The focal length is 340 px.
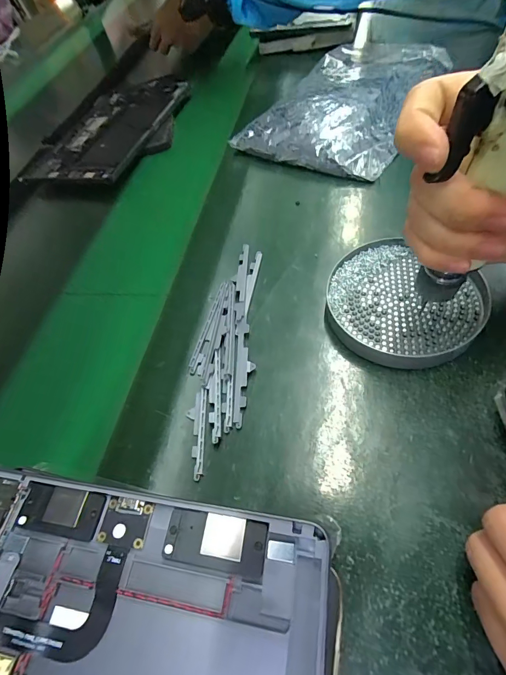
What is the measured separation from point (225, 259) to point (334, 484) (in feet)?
0.718

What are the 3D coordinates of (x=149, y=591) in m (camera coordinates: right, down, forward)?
(-0.040, 0.097, 0.131)

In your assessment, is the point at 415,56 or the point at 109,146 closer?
the point at 415,56

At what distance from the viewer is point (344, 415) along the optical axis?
23.8cm

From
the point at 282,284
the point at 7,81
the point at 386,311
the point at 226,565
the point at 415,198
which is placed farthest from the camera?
the point at 7,81

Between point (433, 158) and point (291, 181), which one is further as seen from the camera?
point (291, 181)

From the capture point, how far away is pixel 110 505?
149mm

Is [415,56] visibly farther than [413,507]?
Yes

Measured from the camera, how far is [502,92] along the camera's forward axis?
0.134 metres

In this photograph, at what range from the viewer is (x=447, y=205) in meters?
0.169

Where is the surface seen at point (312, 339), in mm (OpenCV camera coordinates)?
(48, 2, 275)

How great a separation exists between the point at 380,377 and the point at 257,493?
11.7cm

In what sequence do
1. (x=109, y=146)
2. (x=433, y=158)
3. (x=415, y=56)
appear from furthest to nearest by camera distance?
(x=109, y=146) > (x=415, y=56) > (x=433, y=158)

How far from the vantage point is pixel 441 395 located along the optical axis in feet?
0.769

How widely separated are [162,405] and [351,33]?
0.626 m

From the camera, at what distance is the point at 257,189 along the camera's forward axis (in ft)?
1.281

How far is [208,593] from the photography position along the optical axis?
12.9cm

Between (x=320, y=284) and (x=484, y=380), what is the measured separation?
14.3 cm

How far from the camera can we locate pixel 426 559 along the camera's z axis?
0.189m

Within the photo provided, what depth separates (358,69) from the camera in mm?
443

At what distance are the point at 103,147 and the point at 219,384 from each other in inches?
17.25

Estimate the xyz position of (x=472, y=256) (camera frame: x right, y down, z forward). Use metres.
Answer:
(0.116, -0.043, 0.182)

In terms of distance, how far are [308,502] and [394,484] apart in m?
0.054
